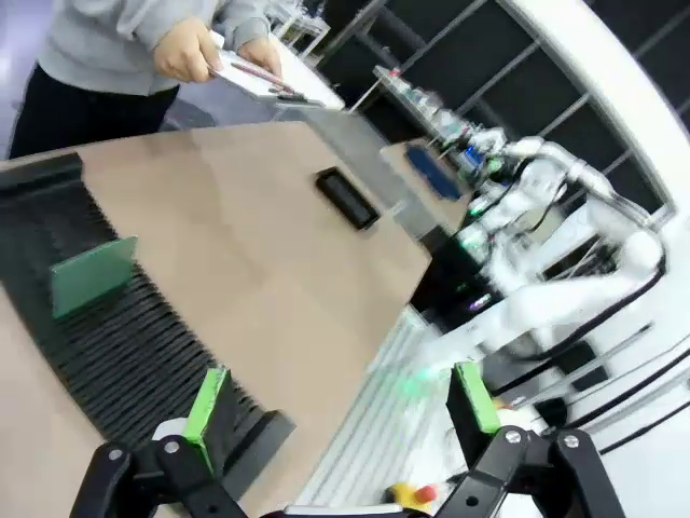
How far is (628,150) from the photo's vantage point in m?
3.753

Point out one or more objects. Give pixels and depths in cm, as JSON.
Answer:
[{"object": "PCB", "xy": [94, 276], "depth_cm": 36.5}, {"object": "rack", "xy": [129, 336], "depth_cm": 39.0}]

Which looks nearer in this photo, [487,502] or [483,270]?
[487,502]

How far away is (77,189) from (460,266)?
187.6 centimetres

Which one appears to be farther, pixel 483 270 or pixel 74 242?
pixel 483 270

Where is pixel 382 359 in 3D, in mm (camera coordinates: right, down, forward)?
(96, 239, 963)

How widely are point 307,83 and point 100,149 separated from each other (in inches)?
47.91

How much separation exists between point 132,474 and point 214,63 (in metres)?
0.571

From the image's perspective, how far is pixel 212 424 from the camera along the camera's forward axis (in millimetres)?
106

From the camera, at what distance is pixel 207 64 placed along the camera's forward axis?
501 millimetres

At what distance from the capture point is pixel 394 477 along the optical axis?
2.460 ft

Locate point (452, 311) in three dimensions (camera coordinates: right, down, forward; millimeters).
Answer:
(774, 331, 2709)

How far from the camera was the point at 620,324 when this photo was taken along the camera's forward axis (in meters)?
3.412

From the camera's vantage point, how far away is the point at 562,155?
3.100ft

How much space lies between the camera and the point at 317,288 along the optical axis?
2.372 ft

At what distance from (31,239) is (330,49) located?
5.317m

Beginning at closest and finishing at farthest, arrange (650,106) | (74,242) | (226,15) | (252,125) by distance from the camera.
1. (74,242)
2. (226,15)
3. (252,125)
4. (650,106)

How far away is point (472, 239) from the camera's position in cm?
205.2
